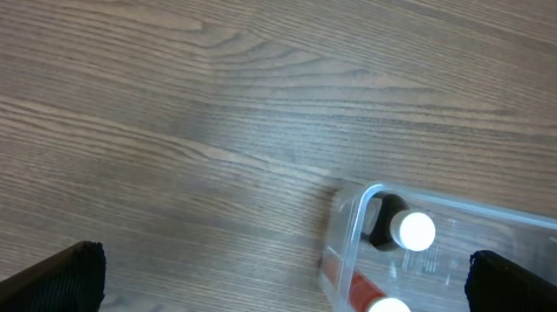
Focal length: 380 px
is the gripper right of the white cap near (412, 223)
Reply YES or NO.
NO
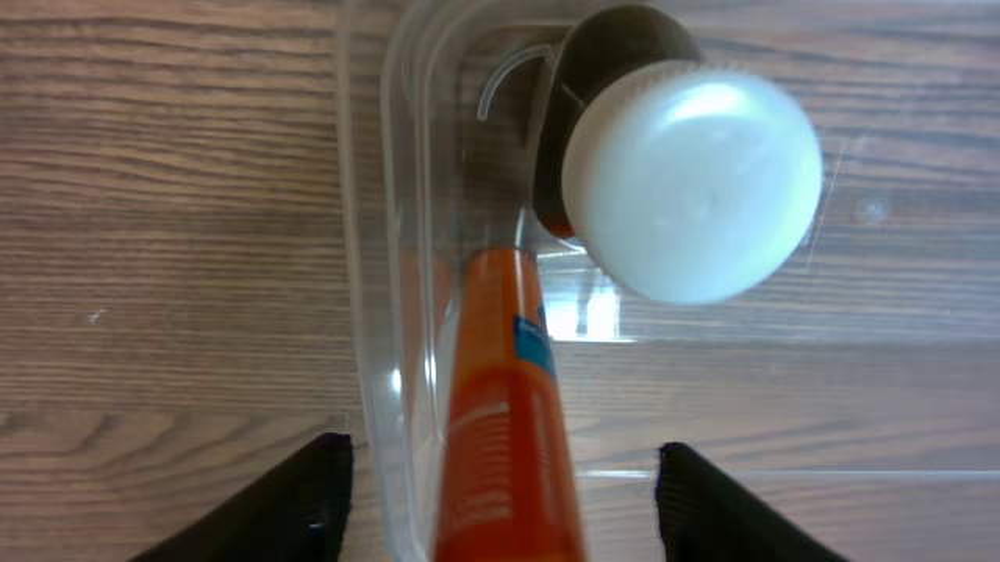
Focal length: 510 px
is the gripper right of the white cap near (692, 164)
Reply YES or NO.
NO
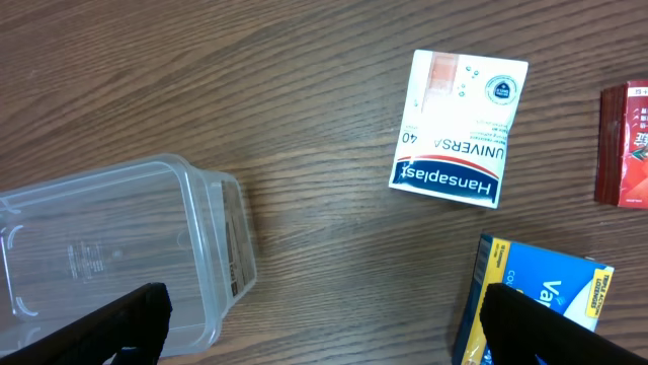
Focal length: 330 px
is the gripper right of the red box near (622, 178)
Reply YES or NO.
NO
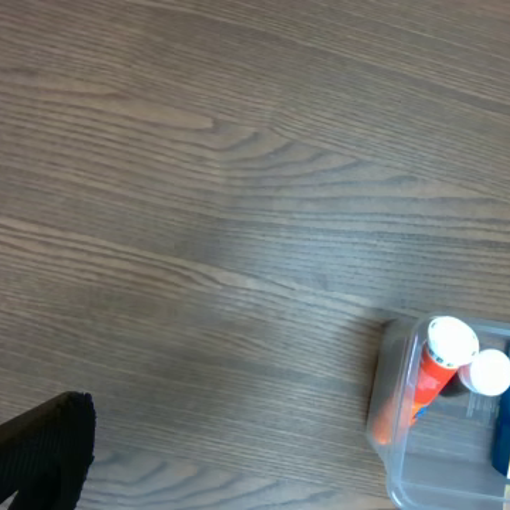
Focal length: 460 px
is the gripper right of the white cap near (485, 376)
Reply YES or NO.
NO
